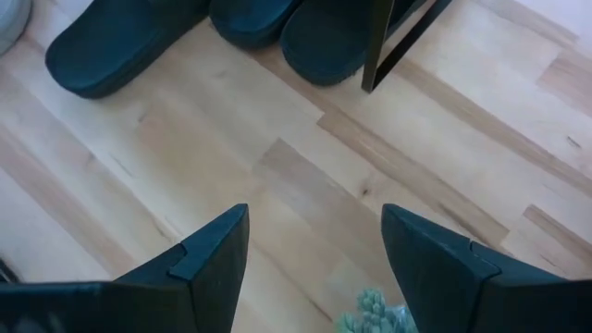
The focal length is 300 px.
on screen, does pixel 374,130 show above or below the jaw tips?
above
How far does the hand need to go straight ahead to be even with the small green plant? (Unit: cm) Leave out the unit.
3.9
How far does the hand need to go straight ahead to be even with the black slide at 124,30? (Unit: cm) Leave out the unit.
22.8
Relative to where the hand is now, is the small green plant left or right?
right
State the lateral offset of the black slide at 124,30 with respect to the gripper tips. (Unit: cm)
left 18.1
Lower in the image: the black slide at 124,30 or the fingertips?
the fingertips
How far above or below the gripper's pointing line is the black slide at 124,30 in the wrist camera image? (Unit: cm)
up 7.7
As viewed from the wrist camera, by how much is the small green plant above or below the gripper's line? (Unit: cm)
down 9.2
